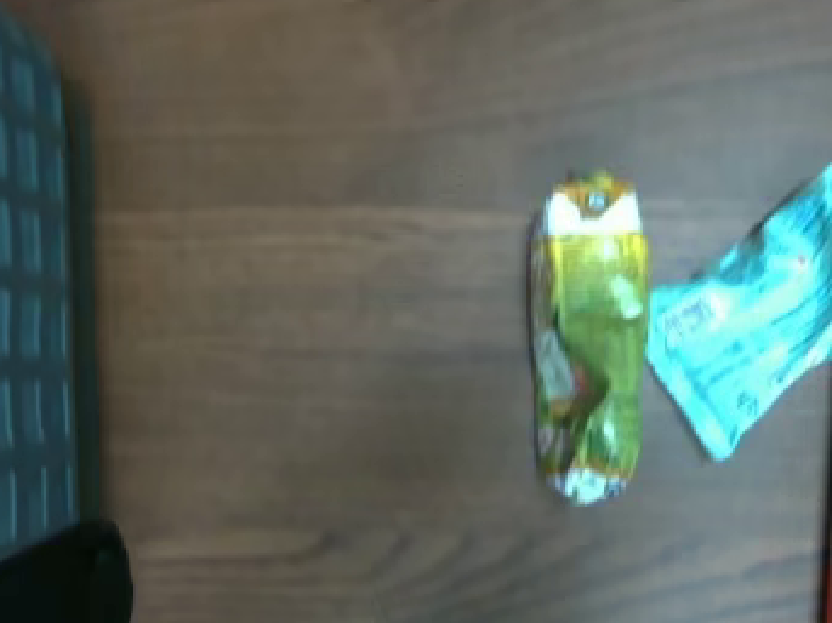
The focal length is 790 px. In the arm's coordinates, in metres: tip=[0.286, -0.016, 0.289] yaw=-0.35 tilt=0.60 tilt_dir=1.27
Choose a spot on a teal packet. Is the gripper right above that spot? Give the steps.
Teal packet: at (799, 294)
Where the gripper would land: (547, 442)
Offset right in the image ≈ 0.114 m
Offset up in the image ≈ 0.068 m
Image right, in the arm's axes = (cos(yaw), sin(yaw)) = (cos(-0.35), sin(-0.35)) = (0.939, -0.343)
Image up, in the arm's axes = (-sin(yaw), cos(yaw)) = (0.343, 0.939)
Move = offset right × image right + offset up × image up = 0.114 × (0.939, -0.343) + 0.068 × (0.343, 0.939) = (0.130, 0.025) m
New position = tip + move = (0.286, -0.016) + (0.130, 0.025) = (0.416, 0.009) m
Distance to move = √(0.130² + 0.025²) = 0.132 m
Lined up (within 0.02 m)? 0.132 ≥ 0.02, so no
